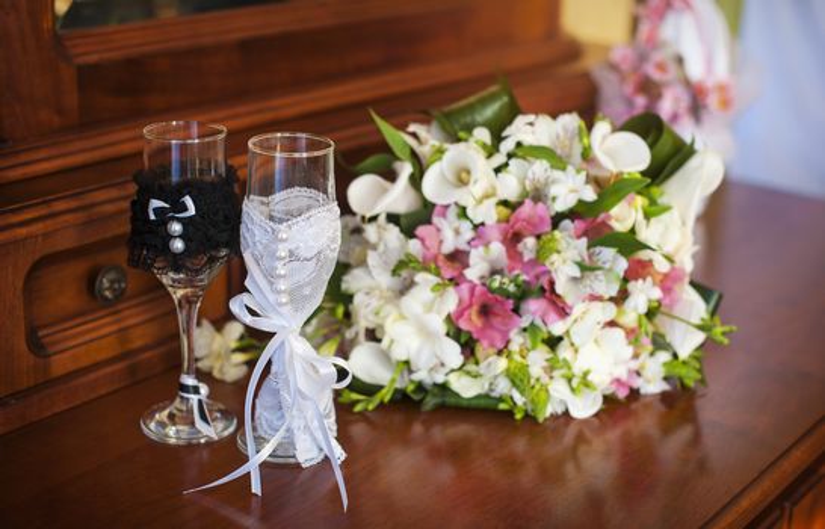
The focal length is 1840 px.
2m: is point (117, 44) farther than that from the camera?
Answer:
no
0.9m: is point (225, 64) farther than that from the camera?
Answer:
yes
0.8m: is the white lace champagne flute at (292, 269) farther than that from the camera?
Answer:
yes
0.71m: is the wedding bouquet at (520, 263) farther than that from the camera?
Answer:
yes
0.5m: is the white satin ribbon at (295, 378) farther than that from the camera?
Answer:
yes
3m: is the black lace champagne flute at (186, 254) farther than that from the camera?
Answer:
no
